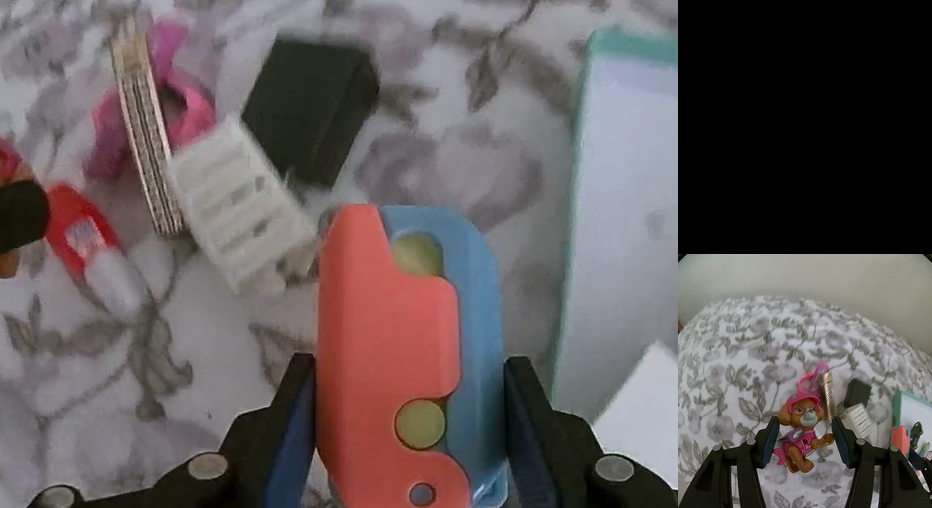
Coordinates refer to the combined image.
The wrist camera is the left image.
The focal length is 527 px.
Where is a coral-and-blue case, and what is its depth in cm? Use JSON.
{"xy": [403, 362], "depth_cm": 10.0}
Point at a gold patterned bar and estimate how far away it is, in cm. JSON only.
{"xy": [146, 139], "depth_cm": 17.9}
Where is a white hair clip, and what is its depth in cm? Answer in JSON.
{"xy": [240, 217], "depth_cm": 14.8}
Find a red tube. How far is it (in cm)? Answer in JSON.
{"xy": [91, 247], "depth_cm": 18.0}
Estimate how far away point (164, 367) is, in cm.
17.8
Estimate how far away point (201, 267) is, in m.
0.19
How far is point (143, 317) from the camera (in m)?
0.19
